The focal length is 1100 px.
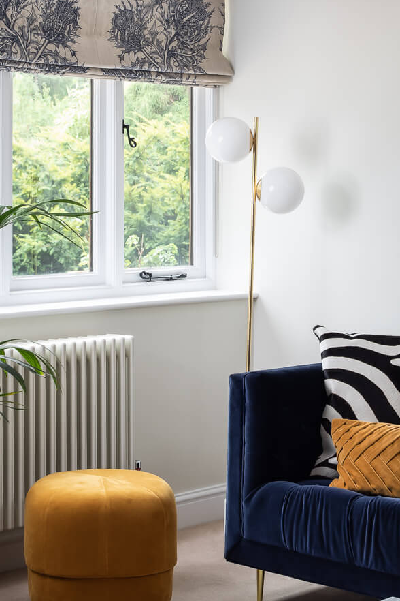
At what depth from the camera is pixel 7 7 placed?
4.14 metres

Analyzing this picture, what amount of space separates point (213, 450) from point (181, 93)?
160 centimetres

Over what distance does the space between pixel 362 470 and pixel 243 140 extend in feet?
4.86

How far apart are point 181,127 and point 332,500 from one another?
2.21 m

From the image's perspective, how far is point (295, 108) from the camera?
4613 mm

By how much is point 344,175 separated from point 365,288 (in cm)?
47

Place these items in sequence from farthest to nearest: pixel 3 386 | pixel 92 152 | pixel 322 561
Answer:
pixel 92 152, pixel 3 386, pixel 322 561

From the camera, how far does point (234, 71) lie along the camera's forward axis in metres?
4.88

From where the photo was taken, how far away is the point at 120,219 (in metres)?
4.68

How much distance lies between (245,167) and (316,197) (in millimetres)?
464

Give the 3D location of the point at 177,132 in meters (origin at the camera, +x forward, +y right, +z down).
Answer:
(4.92, -0.10, -0.75)

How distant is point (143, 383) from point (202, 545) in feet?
2.32

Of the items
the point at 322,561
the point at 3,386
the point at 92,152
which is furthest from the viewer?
the point at 92,152

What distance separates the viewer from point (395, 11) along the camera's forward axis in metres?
4.21

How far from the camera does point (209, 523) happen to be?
479 cm

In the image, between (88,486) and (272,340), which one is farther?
(272,340)

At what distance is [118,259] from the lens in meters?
4.66

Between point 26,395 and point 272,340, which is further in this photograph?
point 272,340

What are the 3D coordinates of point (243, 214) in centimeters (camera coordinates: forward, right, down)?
(490, 20, -38)

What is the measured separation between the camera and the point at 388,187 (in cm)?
428

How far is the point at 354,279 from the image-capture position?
443cm

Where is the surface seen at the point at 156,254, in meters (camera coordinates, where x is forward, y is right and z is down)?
(4.89, -0.19, -0.20)

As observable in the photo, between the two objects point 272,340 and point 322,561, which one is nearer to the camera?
point 322,561
